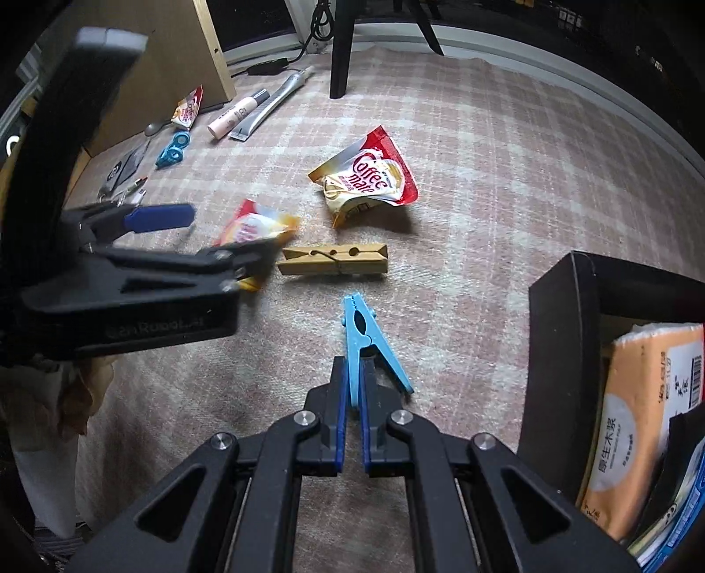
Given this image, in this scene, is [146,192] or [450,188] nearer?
[450,188]

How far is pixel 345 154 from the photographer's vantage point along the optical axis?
157 millimetres

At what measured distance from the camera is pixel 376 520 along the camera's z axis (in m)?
0.106

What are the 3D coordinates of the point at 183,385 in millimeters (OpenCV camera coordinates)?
(-111, 60, 149)

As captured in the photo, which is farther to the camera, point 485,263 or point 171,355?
point 171,355

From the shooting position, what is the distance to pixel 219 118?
20.2 centimetres

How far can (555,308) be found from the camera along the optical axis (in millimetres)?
96

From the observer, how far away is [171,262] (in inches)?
3.07

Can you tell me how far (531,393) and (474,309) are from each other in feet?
0.176

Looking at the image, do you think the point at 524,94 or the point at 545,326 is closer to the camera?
the point at 545,326

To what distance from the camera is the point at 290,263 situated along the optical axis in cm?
14.4

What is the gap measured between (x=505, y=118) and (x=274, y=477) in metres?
0.262

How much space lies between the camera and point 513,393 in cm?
11.3

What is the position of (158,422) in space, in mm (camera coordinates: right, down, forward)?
(-140, 93, 145)

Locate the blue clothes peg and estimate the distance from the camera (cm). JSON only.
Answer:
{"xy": [359, 335], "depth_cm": 12.6}

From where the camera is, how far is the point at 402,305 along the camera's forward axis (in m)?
0.138

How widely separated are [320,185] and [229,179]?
0.085 metres

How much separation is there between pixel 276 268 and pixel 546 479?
0.177 meters
